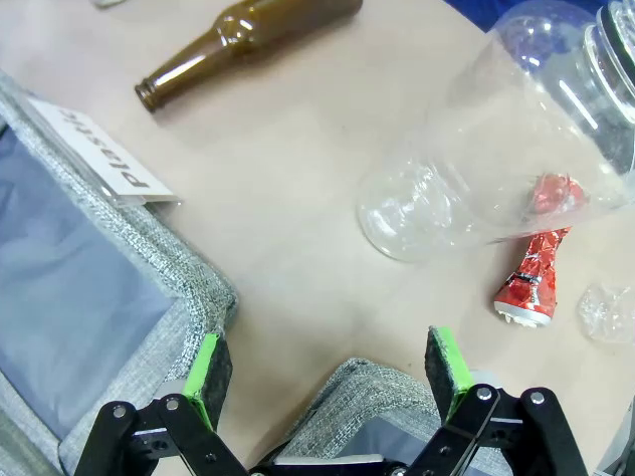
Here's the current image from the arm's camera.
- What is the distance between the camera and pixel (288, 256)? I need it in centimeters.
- 26 cm
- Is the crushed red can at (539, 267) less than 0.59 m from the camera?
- yes
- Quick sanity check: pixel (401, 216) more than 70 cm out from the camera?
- no
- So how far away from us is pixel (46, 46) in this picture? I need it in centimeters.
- 25 cm
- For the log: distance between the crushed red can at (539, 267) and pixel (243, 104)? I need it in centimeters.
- 26 cm
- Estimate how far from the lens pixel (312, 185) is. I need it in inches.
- 11 in
